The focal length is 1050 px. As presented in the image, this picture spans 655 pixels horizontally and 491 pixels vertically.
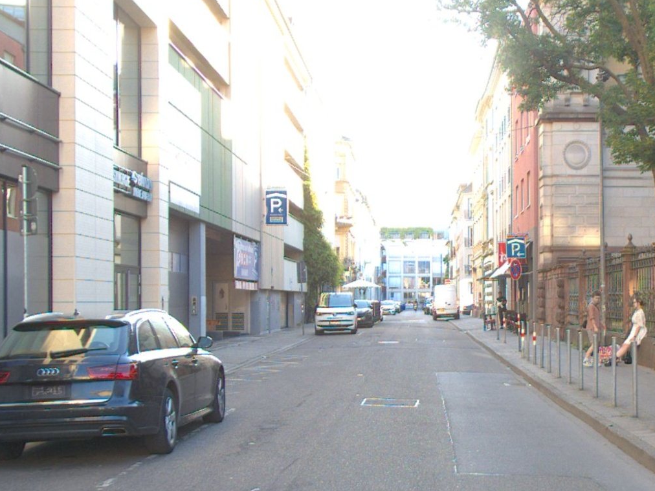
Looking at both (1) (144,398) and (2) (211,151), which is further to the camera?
(2) (211,151)

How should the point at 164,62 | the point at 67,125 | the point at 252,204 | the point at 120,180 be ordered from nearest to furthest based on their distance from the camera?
1. the point at 67,125
2. the point at 120,180
3. the point at 164,62
4. the point at 252,204

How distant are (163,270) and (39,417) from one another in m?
18.0

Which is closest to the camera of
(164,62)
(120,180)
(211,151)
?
(120,180)

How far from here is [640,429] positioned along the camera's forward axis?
38.9 feet

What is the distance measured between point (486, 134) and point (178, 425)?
62.7m

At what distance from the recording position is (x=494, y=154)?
6454 cm

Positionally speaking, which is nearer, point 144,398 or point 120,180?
point 144,398

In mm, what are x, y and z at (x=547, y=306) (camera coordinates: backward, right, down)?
(-39482, 8411, 2210)

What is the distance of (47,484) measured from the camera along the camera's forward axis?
9574mm

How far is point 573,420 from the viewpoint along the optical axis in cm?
1380

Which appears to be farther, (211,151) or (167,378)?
(211,151)

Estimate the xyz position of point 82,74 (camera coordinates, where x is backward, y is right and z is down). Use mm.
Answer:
(-21754, -4853, -3254)

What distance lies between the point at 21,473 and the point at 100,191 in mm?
12983

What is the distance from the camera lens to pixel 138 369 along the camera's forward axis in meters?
10.5

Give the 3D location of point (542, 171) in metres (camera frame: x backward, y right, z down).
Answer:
(-40.41, 8.38, -2.80)

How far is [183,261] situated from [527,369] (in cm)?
1435

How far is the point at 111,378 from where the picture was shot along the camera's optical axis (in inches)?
408

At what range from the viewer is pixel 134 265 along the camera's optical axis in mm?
27904

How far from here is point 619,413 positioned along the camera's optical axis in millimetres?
13536

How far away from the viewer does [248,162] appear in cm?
4382

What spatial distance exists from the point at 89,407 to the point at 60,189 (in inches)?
453

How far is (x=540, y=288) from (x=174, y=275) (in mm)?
15493
